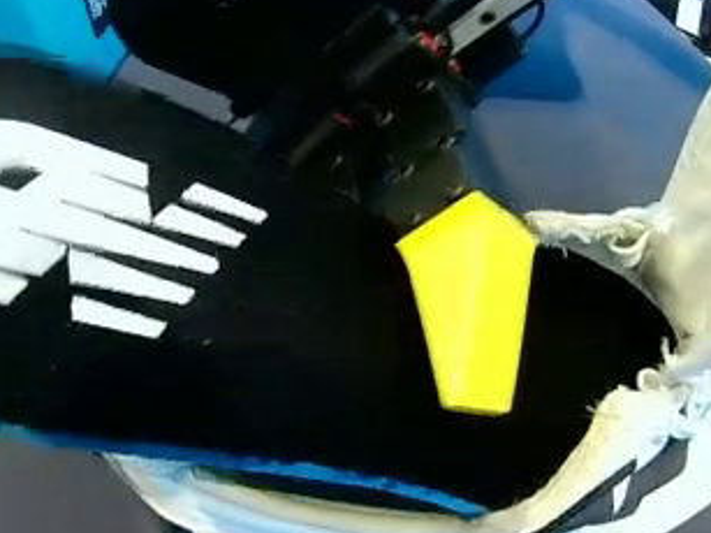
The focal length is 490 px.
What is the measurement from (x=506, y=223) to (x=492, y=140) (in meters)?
0.24

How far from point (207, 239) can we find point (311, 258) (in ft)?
0.06

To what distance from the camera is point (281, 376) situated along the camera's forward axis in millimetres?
70

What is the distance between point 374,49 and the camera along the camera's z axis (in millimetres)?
120

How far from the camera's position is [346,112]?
13.1 cm

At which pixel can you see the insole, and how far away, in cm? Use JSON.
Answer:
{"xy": [89, 263], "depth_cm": 5.6}

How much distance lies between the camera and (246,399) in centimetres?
6.7

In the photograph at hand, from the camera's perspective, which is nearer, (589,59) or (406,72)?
(406,72)

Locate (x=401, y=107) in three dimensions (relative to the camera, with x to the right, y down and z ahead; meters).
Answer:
(0.011, -0.039, 0.116)

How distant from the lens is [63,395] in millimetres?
52

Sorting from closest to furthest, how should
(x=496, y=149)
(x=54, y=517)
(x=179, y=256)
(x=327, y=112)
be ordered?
(x=179, y=256), (x=327, y=112), (x=54, y=517), (x=496, y=149)

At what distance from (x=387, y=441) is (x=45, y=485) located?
0.579 ft

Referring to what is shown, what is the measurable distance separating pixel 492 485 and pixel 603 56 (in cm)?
45.9

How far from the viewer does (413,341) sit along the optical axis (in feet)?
0.28

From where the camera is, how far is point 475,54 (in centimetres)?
13.0

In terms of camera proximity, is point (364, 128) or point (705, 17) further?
point (705, 17)

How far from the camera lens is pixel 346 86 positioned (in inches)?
5.01

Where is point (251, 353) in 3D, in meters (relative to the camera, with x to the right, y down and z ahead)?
(-0.015, 0.012, 0.068)
